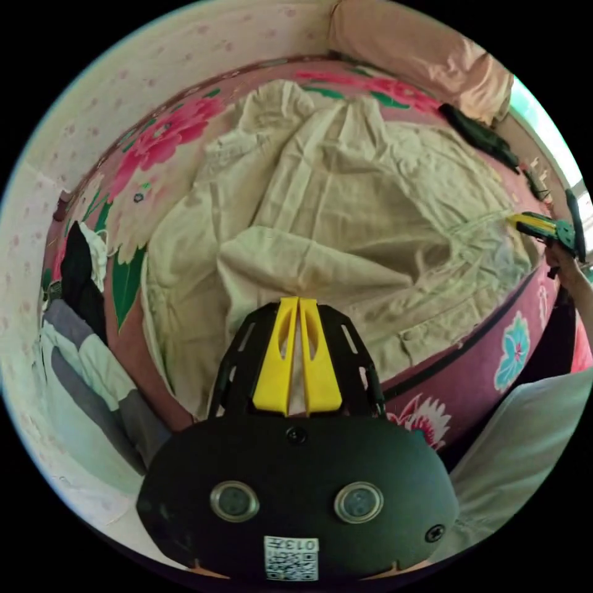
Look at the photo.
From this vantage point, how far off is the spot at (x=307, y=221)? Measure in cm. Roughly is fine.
22 centimetres
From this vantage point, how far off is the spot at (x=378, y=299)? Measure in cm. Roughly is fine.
18 centimetres
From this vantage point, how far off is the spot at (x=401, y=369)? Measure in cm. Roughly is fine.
16 centimetres
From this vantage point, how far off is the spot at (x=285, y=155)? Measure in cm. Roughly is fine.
23 centimetres
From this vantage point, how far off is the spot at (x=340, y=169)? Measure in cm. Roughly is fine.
23 centimetres
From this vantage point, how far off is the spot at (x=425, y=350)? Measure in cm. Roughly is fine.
16 centimetres
